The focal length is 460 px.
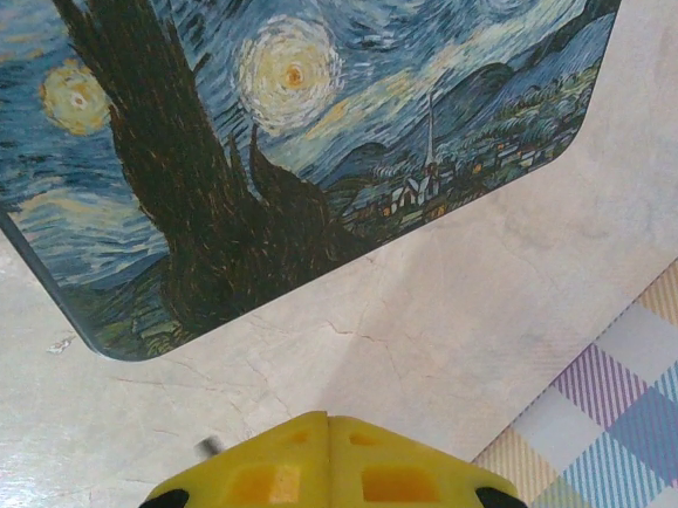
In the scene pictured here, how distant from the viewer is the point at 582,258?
0.444m

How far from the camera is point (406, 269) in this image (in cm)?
29.1

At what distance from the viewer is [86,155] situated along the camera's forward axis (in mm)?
81

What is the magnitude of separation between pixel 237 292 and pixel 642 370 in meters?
0.713

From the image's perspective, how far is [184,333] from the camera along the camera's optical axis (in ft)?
0.386

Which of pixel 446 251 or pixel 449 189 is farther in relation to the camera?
pixel 446 251

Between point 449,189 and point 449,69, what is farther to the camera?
point 449,189

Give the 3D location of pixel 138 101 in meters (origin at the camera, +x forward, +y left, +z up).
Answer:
(0.081, 0.036, 0.027)

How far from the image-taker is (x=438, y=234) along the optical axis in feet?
0.949

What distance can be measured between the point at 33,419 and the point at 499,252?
0.997 feet

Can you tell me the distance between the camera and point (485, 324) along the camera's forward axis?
40.3 cm

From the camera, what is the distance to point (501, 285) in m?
0.378

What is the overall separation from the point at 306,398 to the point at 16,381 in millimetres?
175

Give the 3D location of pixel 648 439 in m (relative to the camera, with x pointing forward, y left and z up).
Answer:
(0.610, -0.411, -0.247)

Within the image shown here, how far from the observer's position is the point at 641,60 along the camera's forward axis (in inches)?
12.08

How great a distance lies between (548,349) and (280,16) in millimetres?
542

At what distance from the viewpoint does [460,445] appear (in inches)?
22.06

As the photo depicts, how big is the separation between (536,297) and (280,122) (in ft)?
1.300

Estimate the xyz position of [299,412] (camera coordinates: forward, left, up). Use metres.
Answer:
(0.315, 0.028, -0.110)

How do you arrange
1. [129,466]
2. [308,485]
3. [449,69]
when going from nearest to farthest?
[308,485]
[449,69]
[129,466]

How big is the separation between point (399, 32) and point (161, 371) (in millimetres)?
190

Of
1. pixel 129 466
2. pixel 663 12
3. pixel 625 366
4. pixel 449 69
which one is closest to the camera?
pixel 449 69

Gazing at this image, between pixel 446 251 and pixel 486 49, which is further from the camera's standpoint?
pixel 446 251
